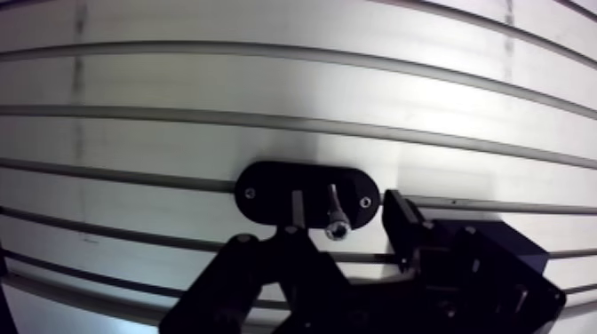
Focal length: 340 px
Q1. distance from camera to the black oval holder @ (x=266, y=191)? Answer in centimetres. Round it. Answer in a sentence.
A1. The z-distance from the camera to the black oval holder @ (x=266, y=191) is 24 cm.

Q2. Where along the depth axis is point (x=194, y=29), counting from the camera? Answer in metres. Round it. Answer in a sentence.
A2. The estimated depth of point (x=194, y=29) from the camera is 0.22 m.

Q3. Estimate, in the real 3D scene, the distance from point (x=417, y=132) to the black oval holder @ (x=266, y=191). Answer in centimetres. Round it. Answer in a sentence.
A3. The direct distance between point (x=417, y=132) and the black oval holder @ (x=266, y=191) works out to 12 cm.

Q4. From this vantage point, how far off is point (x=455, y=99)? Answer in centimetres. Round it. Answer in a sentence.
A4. Point (x=455, y=99) has a depth from the camera of 23 cm.

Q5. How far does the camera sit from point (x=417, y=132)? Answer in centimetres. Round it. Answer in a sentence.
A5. Point (x=417, y=132) is at a depth of 24 cm.

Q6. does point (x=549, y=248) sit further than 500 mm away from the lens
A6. No.

